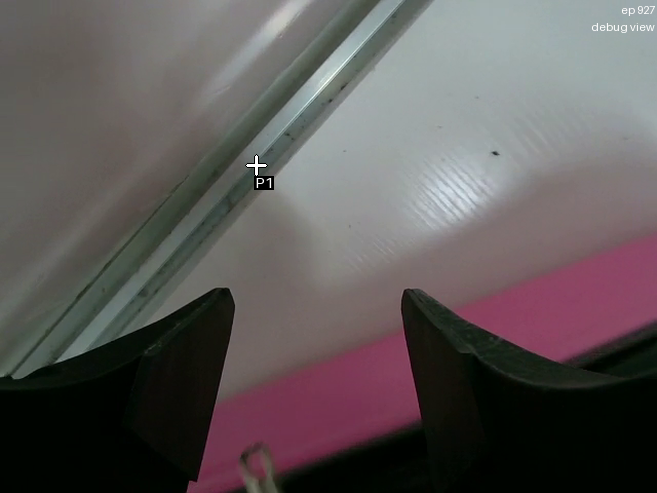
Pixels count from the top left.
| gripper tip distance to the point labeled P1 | 0.106m |
